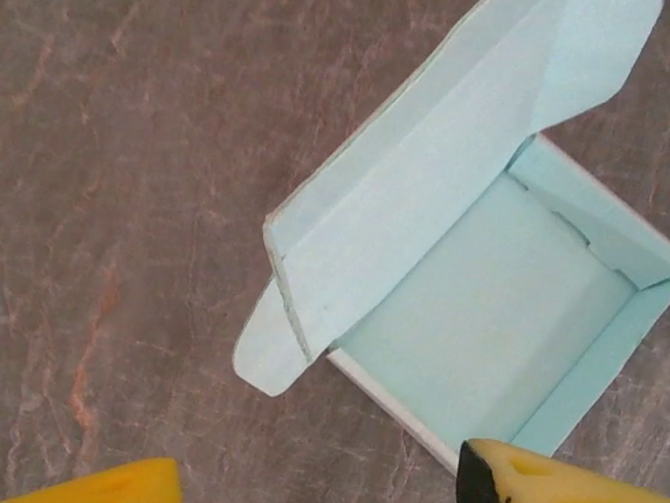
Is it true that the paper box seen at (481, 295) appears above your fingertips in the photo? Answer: Yes
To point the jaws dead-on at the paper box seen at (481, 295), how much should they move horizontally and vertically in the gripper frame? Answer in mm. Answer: right 89, down 69
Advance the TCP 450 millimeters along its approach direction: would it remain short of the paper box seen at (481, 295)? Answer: No
